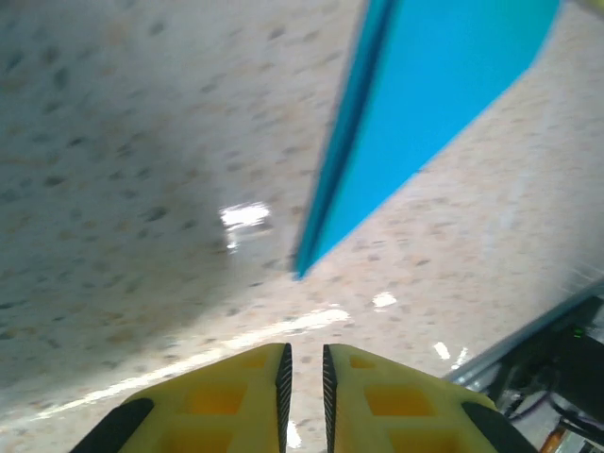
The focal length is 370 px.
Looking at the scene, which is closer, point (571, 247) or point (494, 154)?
point (494, 154)

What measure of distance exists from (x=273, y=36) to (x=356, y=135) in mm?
38

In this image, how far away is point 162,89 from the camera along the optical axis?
0.239 feet

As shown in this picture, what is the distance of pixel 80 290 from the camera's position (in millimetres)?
80

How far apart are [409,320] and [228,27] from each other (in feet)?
0.479

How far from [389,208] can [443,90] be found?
0.043 metres

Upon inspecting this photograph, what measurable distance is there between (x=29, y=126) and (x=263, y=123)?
4.6 centimetres

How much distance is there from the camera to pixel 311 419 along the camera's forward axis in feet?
0.524

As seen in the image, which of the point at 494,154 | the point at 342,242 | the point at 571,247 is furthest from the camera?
the point at 571,247

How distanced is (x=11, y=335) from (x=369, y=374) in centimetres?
7.4

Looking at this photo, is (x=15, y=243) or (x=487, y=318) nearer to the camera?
(x=15, y=243)

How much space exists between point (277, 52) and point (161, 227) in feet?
0.158

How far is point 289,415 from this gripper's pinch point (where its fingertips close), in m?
0.069

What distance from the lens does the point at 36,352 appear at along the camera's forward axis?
3.14 inches

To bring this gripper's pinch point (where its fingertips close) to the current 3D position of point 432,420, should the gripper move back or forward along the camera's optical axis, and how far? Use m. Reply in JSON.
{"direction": "back", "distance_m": 0.035}

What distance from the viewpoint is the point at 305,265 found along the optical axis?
0.386 feet

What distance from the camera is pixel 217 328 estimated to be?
0.107m

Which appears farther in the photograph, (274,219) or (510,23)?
(510,23)

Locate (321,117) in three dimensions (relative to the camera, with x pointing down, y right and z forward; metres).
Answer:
(-0.029, 0.005, 0.098)

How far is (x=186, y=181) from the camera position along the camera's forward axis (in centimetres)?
8.4

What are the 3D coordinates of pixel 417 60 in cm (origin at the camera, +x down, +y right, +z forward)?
(-4.9, 3.5, 10.9)

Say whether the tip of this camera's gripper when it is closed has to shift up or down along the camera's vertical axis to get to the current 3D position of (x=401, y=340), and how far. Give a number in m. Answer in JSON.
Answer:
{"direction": "down", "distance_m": 0.021}

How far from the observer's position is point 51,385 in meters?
0.085

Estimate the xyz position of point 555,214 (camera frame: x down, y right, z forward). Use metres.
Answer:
(-0.007, 0.160, 0.230)

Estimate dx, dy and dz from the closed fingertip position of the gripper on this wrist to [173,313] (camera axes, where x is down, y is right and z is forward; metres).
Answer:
(-0.011, -0.035, 0.003)

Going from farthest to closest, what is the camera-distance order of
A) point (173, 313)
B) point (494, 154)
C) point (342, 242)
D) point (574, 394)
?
point (574, 394), point (494, 154), point (342, 242), point (173, 313)

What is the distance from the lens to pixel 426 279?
6.58 inches
